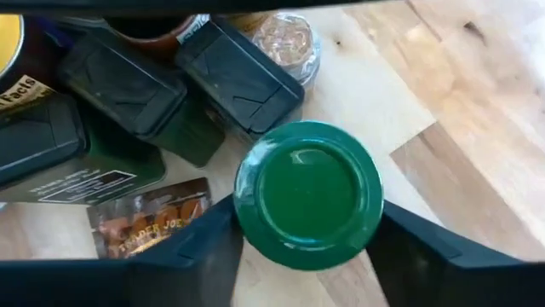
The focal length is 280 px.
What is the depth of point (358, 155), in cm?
8.2
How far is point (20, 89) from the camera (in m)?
0.113
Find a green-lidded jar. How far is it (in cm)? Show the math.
Pixel: (308, 192)
Edges: (242, 163), (374, 229)
Size in the image = sqrt((374 - 242)**2 + (229 - 163)**2) = 148 px
Real size ~ 4.3 cm
Depth = focal length * real size / size in the image = 280 * 4.3 / 148 = 8.1 cm
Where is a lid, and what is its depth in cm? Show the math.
Pixel: (256, 243)
Edges: (242, 162), (376, 229)
Size in the image = sqrt((376 - 242)**2 + (229 - 162)**2) = 150 px
Real size ~ 4.4 cm
Depth = focal length * real size / size in the image = 280 * 4.4 / 150 = 8.2 cm
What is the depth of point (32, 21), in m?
0.116
